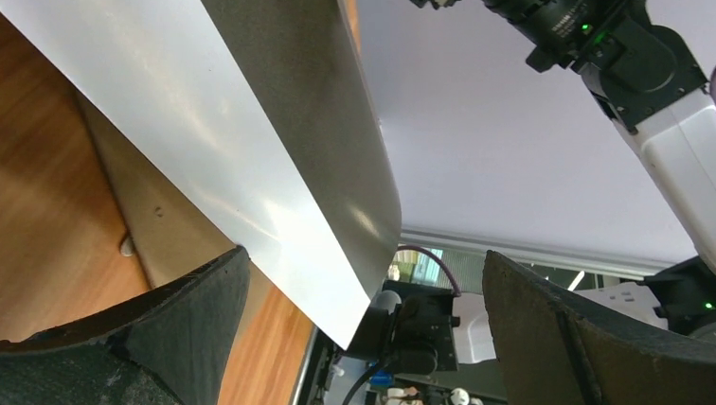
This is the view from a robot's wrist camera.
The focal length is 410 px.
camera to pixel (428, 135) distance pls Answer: Around 63.5 cm
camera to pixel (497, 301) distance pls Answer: Around 12.7 cm
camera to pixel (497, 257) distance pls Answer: Around 12.9 cm
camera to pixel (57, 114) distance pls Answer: Around 12.5 cm
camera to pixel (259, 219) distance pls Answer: Around 15.0 cm
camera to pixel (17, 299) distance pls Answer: Around 12.1 cm
